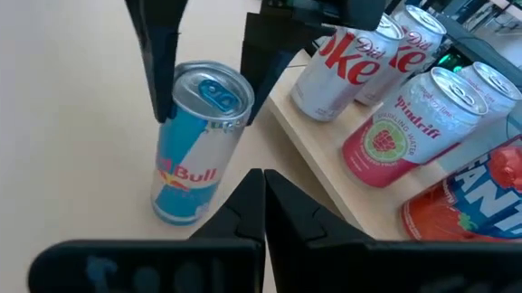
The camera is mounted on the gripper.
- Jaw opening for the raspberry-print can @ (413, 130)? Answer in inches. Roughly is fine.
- The real width of the raspberry-print can @ (413, 130) is roughly 3 in.
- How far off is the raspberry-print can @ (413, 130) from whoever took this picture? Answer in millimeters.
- In this image, the depth of the raspberry-print can @ (413, 130) is roughly 253 mm.
